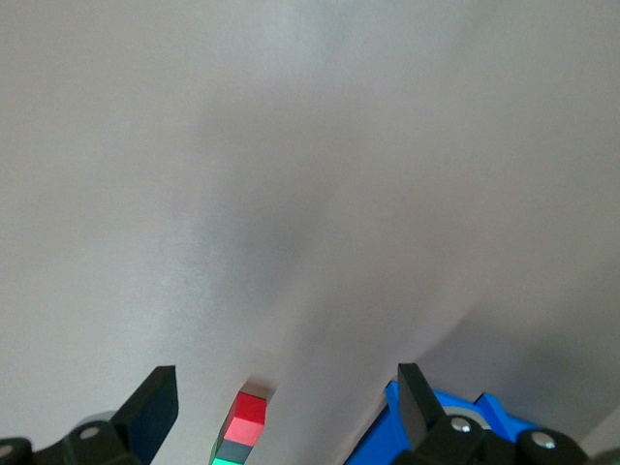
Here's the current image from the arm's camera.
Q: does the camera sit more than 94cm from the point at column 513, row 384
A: Nope.
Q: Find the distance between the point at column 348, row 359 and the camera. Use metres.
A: About 0.419m.
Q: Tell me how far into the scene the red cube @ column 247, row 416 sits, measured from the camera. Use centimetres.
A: About 40.5cm.
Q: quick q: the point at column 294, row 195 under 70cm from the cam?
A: Yep.
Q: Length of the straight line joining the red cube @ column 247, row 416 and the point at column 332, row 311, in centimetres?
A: About 14.9cm.
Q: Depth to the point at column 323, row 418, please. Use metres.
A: About 0.454m.
